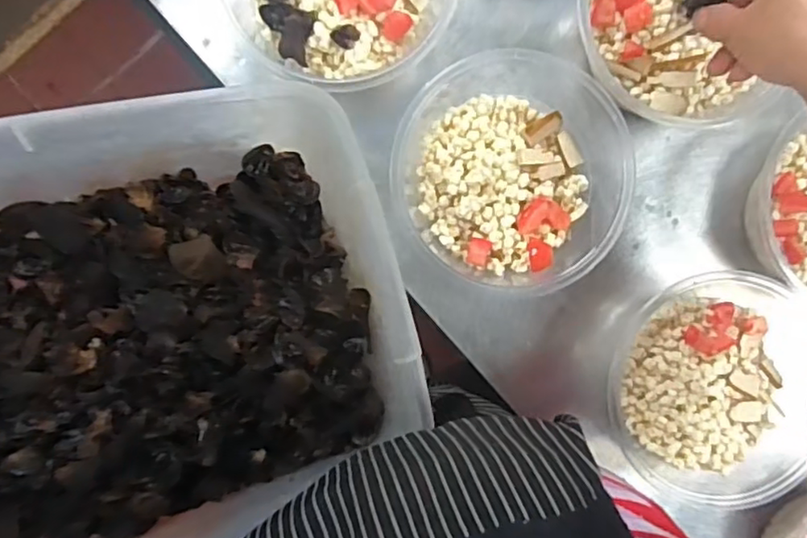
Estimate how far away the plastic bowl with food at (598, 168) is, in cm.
47.3
